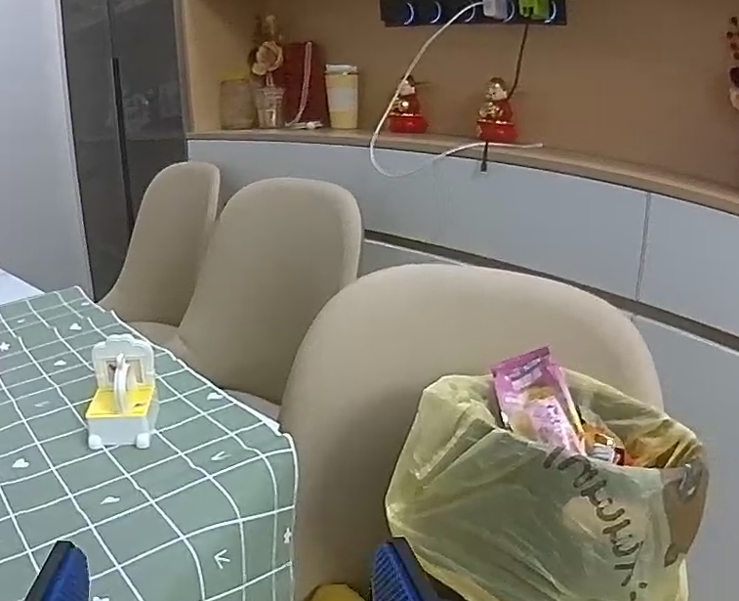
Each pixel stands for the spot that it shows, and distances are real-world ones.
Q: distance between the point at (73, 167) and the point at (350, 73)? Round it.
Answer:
I'd say 1.3m.
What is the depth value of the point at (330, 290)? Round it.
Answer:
It's 1.1m away.
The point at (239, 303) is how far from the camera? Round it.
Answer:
Approximately 1.2m.
